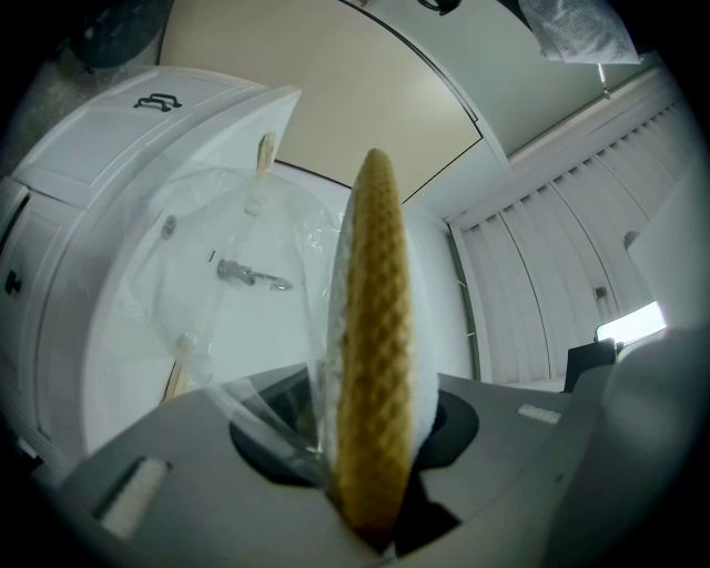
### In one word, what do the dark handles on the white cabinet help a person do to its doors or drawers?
Open

### Distance, the surface at <255, 302> to the plastic bag at <239, 301>, in feet?
0.2

### Next: the surface at <213, 257> or the surface at <442, 304>, which is closer to the camera?
surface at <213, 257>

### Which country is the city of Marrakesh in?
Morocco

### For the surface at <438, 237> and the surface at <476, 354>, whose distance to the camera is larger?
surface at <438, 237>

### I'm trying to figure out if the plastic bag at <239, 301> or the surface at <498, 200> is closer to the camera. Which?
plastic bag at <239, 301>

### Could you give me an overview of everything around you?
A tan object with a diamond-like texture stands upright in the middle of my view, just above my grey gripper. Behind it there is a white surface with a metal tap and some clear plastic, next to a white cabinet with dark handles. On the right are pale pleated panels and a bright light.

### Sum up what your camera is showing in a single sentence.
My wide-angle camera shows a tan, textured object held upright near my gripper in a mostly white room with a cabinet and a tap.

